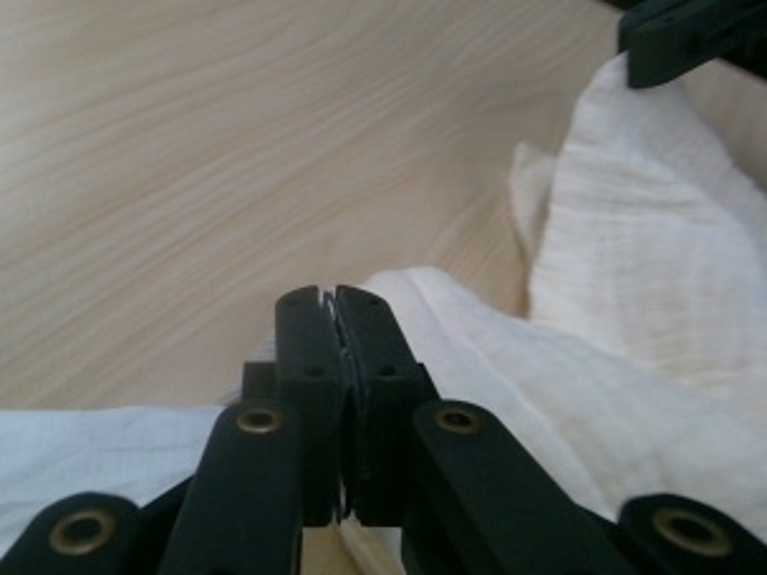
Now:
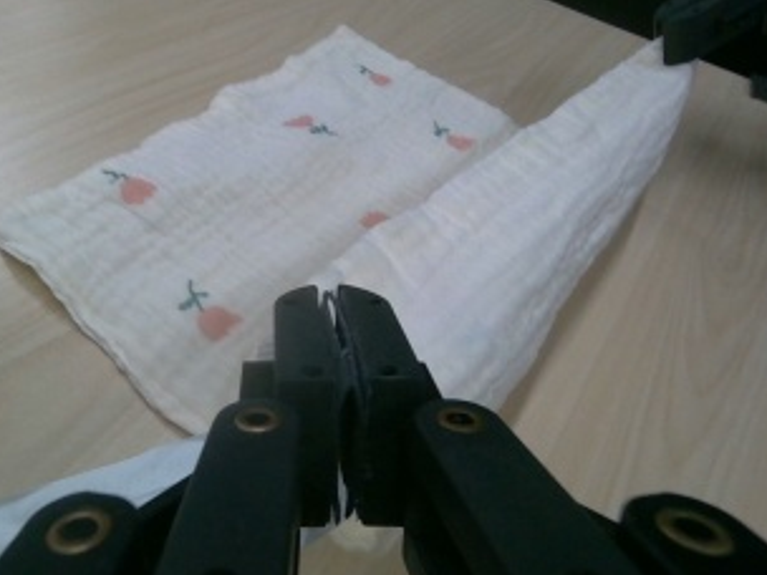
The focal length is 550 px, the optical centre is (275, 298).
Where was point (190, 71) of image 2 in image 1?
[195, 72]
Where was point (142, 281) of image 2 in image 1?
[139, 386]
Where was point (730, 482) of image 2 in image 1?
out of view
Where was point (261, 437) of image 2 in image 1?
on the gripper
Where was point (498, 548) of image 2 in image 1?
on the gripper
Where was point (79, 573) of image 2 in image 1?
on the gripper
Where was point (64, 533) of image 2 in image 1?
on the gripper
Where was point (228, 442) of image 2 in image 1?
on the gripper
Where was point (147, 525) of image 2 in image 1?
on the gripper
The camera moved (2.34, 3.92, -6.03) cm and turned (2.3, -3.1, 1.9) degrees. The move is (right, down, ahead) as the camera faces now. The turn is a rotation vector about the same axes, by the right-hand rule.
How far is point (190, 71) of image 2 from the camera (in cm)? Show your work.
In image 1: (195, 72)
Lens distortion: small
With the camera's turn undone = (195, 72) rotated by (-2.3, 3.1, -1.9) degrees = (219, 101)
Parallax in y = 101 - 71 = 30 px
Pixels from centre = 101 - 298 = -197 px
Depth = (focal length × move down - pixels from centre × move ahead) / parallax = (550 × 3.92 - (-197) × (-6.03)) / 30 = (2156 - 1187.91) / 30 = 968.09 / 30 = 32.3 cm
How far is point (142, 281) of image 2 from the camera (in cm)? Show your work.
In image 1: (139, 386)
Lens distortion: small
With the camera's turn undone = (139, 386) rotated by (-2.3, 3.1, -1.9) degrees = (173, 412)
Parallax in y = 412 - 281 = 131 px
Pixels from centre = 412 - 298 = 114 px
Depth = (focal length × move down - pixels from centre × move ahead) / parallax = (550 × 3.92 - 114 × (-6.03)) / 131 = (2156 - (-687.42)) / 131 = 2843.42 / 131 = 21.7 cm
